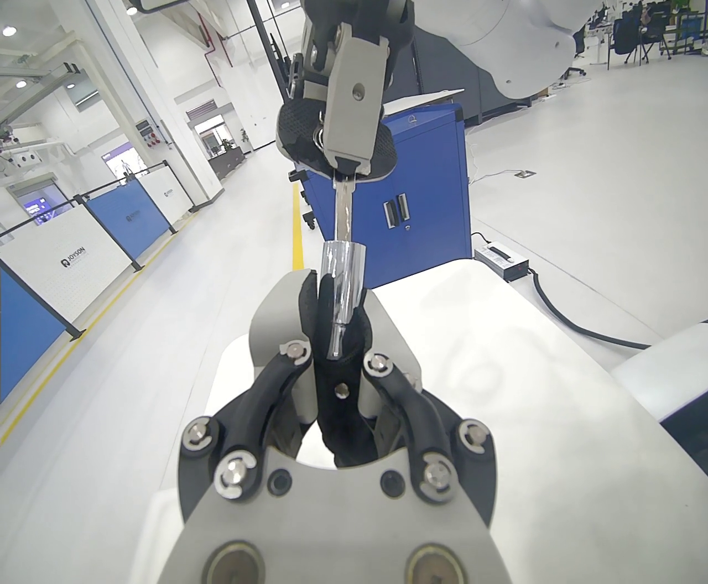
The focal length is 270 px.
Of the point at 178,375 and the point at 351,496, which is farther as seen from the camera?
the point at 178,375

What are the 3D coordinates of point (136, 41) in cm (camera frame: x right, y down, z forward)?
(-336.6, -427.5, 394.5)

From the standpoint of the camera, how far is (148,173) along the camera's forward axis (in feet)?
14.643

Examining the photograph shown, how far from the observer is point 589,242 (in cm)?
133.7

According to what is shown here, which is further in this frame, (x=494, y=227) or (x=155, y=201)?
(x=155, y=201)

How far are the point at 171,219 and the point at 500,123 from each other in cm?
553.7

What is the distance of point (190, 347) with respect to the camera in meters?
1.794

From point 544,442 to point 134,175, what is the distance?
5.780 metres

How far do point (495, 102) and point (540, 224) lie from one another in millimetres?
3340

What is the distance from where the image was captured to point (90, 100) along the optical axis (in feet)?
14.135

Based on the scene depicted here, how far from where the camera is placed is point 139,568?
0.872 ft

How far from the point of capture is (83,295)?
290.6 centimetres

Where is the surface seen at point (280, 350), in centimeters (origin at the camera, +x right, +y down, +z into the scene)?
(-1.9, 1.7, 8.6)

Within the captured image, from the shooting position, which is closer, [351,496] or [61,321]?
[351,496]

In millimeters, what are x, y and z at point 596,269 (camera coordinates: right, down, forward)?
(1225, -130, 1188)

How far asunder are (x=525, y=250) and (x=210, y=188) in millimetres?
5786

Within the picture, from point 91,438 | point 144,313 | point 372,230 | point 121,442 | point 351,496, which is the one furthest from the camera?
point 144,313

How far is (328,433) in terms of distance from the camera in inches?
4.17

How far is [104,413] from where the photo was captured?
1.561 metres

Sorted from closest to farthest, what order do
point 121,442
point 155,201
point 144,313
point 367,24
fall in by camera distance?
point 367,24
point 121,442
point 144,313
point 155,201

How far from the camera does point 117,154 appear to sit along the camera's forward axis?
15.716 feet

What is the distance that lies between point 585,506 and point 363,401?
309 millimetres

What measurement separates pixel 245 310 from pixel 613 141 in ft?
11.223
